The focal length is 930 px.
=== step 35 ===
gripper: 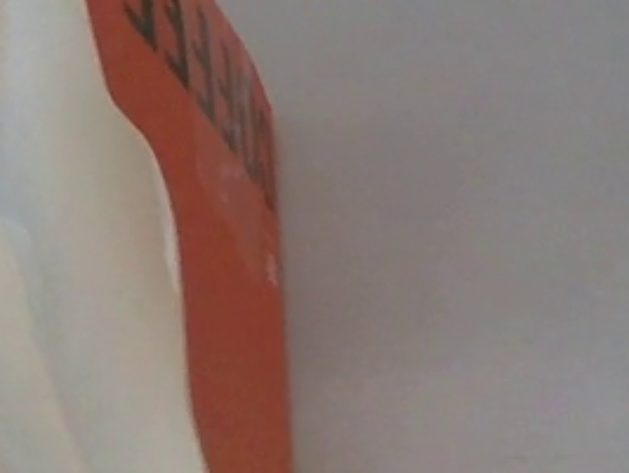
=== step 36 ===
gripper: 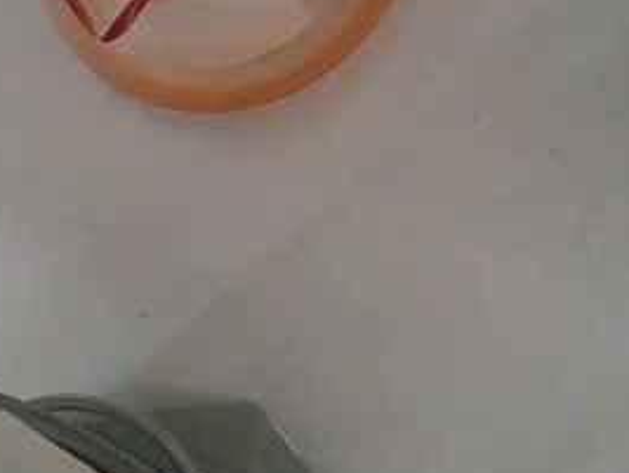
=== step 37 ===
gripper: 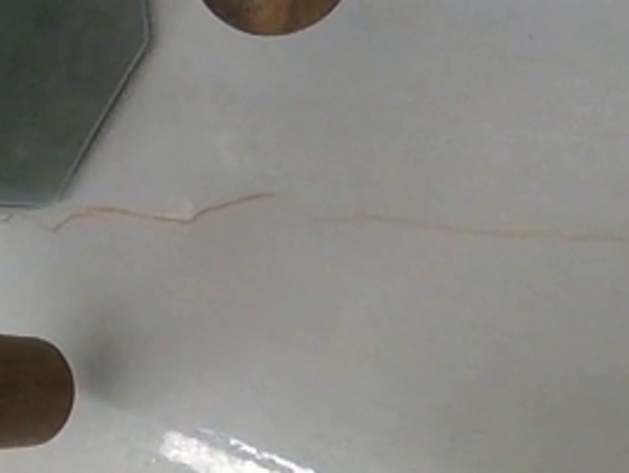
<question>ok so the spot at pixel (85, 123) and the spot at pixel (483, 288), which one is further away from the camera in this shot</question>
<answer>the spot at pixel (85, 123)</answer>
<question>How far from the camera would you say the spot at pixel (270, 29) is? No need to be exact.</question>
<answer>12 centimetres</answer>
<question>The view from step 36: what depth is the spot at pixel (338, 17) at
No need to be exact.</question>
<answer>26 centimetres</answer>
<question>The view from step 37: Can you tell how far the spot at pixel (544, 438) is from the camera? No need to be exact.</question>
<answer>14 centimetres</answer>
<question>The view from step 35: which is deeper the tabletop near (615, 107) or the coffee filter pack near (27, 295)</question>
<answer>the tabletop</answer>
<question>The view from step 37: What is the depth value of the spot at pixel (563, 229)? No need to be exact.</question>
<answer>14 centimetres</answer>
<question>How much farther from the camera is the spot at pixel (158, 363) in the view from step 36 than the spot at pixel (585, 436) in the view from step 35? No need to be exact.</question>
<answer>4 centimetres</answer>
